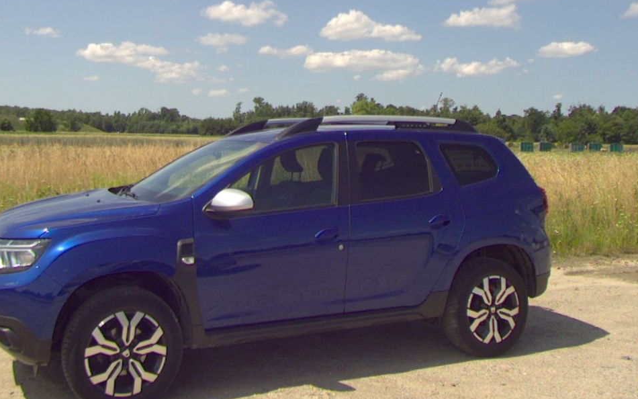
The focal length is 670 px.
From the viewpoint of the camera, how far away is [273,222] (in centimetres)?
420

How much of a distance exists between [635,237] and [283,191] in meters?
7.28

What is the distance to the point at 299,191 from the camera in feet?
16.7

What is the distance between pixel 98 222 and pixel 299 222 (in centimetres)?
125

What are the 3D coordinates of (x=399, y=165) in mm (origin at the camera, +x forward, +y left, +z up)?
(6324, -734, 311)

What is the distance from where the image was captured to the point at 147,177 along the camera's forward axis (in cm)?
499

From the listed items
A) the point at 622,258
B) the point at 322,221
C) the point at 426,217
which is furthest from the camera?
the point at 622,258

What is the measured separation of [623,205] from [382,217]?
326 inches

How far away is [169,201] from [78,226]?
0.56 meters

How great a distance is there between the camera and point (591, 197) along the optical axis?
38.7 feet

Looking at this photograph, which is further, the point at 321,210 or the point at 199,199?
the point at 321,210

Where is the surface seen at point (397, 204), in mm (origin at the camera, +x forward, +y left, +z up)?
(4643, -523, -29)

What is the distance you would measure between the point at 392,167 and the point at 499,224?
152 centimetres

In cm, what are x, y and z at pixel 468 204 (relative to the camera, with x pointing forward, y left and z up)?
(498, -105, -3)

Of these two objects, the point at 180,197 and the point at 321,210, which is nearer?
the point at 180,197

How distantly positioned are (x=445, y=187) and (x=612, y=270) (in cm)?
491

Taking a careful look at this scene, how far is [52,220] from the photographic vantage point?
12.1 ft

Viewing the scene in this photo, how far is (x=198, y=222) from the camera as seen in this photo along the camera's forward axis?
399 centimetres

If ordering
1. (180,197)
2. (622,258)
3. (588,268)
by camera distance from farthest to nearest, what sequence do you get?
(622,258) → (588,268) → (180,197)

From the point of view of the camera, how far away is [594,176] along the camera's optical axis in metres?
12.7

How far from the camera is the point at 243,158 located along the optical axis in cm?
428

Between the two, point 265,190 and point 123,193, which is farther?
point 265,190

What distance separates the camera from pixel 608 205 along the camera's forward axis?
40.3ft
